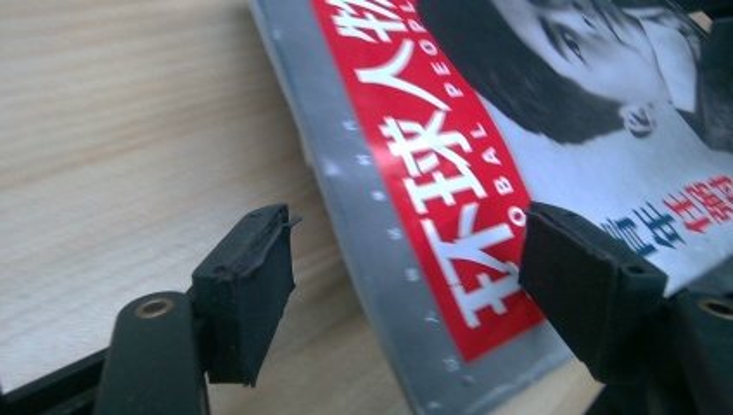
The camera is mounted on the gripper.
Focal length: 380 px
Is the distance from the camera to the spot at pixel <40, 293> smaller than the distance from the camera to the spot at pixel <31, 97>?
Yes
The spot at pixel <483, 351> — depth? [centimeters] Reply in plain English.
It's about 10.4 cm away.
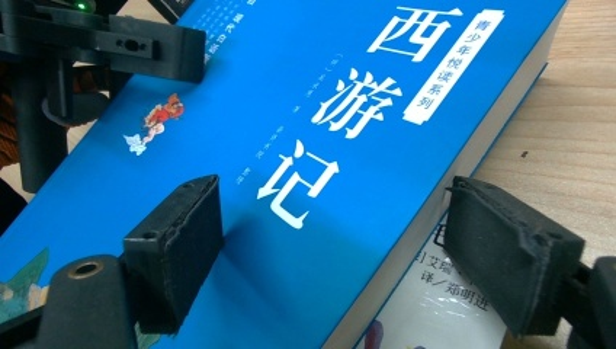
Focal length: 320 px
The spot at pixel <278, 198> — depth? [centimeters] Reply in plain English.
It's about 9.2 cm away.
